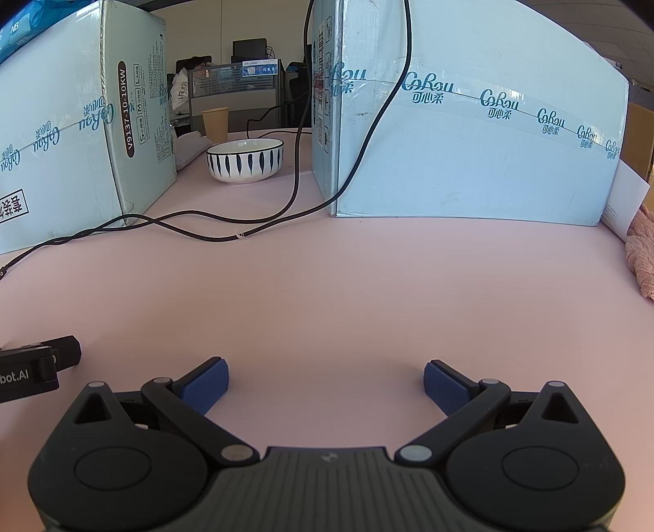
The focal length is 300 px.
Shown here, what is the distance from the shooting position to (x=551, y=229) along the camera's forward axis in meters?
0.324

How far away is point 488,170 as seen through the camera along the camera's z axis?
28.2 cm

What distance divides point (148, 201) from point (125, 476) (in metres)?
0.370

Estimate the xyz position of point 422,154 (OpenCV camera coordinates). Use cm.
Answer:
(9.1, -13.0, 26.6)

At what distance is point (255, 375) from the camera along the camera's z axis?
5.93 inches

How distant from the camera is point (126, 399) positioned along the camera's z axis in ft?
0.235

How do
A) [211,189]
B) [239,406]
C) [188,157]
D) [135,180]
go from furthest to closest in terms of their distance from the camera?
[188,157] > [211,189] > [135,180] > [239,406]

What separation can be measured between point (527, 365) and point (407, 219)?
0.198 meters

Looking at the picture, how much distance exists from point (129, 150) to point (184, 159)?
240 mm

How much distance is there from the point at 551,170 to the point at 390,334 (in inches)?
12.66

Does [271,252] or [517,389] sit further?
[271,252]

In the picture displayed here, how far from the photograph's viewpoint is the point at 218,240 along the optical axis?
0.260 meters

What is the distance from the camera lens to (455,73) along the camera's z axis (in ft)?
0.702

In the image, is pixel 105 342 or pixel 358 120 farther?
pixel 358 120

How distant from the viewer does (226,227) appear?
0.924 feet

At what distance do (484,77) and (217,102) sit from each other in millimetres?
2148

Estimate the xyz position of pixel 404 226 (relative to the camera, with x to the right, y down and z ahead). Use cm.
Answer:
(7.6, -6.2, 29.3)

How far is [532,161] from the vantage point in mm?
278

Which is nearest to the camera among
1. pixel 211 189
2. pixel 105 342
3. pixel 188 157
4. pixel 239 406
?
pixel 239 406

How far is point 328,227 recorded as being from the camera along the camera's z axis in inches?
11.13

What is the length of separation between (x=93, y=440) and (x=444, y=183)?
330mm

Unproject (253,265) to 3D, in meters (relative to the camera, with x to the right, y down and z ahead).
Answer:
(-0.057, -0.019, 0.232)
